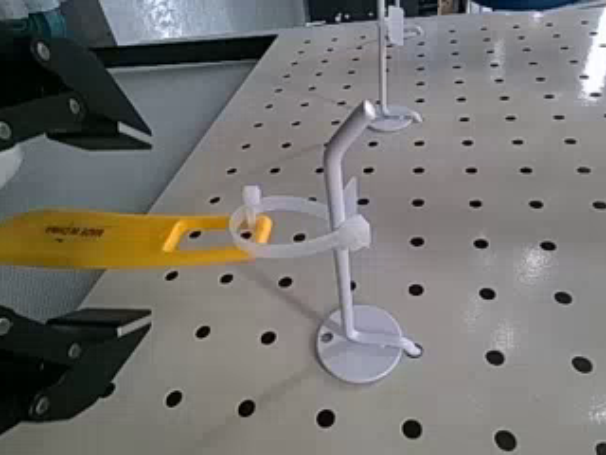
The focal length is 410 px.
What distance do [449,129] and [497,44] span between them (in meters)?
0.15

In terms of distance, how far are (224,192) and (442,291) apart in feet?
0.46

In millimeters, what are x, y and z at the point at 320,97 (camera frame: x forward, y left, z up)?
(321, -14, 102)

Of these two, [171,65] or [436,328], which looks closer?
[436,328]

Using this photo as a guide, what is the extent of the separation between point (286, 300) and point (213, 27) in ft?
8.91

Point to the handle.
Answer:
[84,237]

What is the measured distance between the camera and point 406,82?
31.9cm

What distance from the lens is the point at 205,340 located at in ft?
0.56

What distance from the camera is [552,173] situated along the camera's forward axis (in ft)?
0.70

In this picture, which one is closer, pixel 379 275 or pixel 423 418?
pixel 423 418

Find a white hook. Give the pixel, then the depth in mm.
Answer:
(343,237), 108 mm

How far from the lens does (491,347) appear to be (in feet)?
0.48

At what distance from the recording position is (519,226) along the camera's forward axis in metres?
0.19

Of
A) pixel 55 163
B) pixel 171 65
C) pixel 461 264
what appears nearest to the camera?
pixel 461 264

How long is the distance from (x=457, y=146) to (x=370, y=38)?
8.45 inches

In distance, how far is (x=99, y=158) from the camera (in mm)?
365

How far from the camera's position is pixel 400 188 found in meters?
0.22

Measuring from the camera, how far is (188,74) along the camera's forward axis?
0.49m

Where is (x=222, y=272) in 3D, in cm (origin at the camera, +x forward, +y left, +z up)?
(19.8, 3.8, -2.1)
